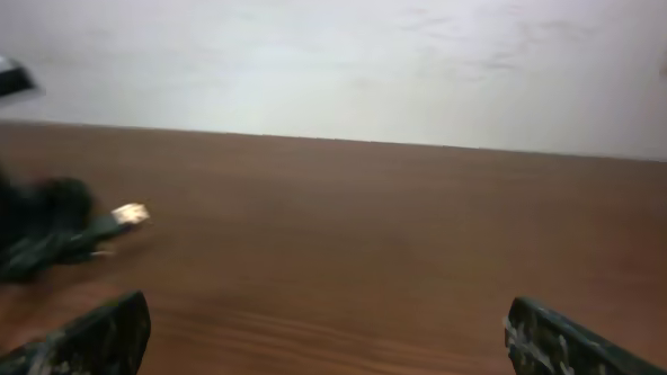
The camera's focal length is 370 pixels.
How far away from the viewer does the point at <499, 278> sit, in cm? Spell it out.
Thirty-five centimetres.

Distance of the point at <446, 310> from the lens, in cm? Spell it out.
Thirty-one centimetres.

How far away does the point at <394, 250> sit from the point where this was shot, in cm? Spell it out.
Thirty-eight centimetres.

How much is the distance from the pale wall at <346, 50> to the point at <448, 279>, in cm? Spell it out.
Thirty-eight centimetres.

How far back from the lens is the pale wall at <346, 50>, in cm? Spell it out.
Fifty-six centimetres.

